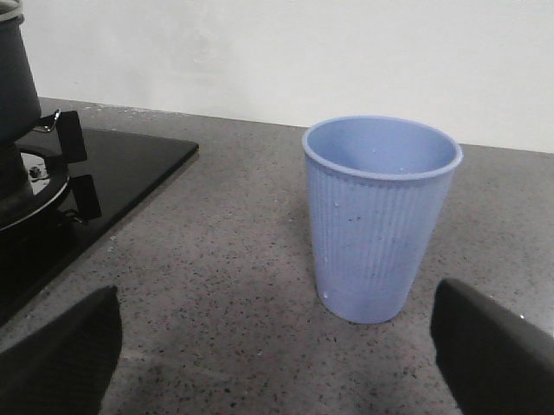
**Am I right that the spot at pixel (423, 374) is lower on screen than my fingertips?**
yes

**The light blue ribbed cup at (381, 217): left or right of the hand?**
right

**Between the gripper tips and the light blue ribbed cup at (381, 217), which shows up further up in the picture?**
the light blue ribbed cup at (381, 217)

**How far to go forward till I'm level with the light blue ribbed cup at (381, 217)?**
about 8.4 centimetres

